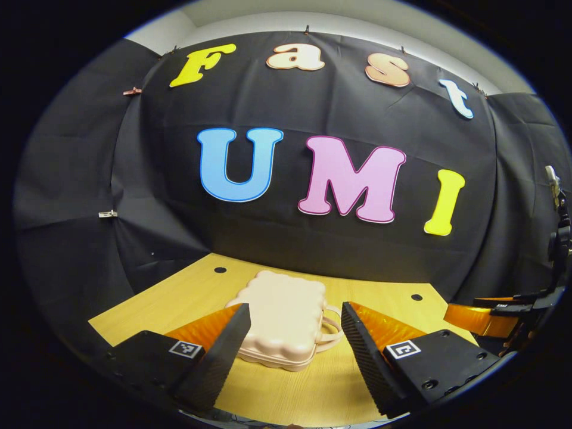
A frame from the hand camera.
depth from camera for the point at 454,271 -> 60.2 cm
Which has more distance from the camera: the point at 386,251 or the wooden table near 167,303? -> The point at 386,251
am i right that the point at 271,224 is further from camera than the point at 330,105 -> Yes
